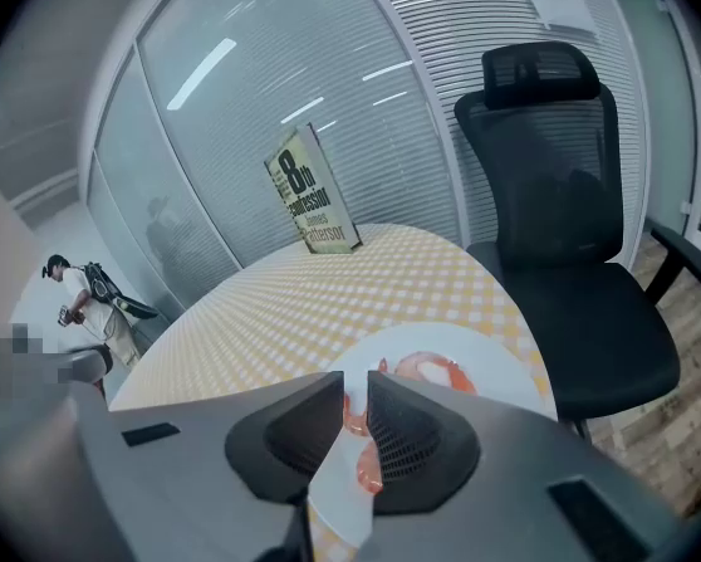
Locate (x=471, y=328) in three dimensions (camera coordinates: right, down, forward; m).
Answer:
(0.099, 0.039, 0.137)

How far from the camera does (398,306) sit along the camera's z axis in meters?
0.200

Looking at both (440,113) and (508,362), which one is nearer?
(508,362)

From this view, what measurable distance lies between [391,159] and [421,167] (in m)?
0.106

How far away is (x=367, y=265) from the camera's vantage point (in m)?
0.304

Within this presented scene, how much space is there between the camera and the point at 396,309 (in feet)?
0.646

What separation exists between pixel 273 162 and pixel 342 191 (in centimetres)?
34.1

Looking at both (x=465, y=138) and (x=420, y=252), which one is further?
(x=465, y=138)

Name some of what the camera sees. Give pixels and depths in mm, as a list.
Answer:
- plate (509,365): 95 mm

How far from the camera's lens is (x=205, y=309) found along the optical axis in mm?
519

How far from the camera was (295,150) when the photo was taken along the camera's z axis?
292 mm

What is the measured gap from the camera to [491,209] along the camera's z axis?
56.2cm

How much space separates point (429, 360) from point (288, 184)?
0.408 m

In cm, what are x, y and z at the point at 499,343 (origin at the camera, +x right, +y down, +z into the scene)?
(10.4, 4.5, 11.0)

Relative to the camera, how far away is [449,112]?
0.430 metres

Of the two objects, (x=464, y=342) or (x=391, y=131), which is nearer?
(x=464, y=342)

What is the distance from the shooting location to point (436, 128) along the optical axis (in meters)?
0.474

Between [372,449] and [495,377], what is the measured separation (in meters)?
0.089
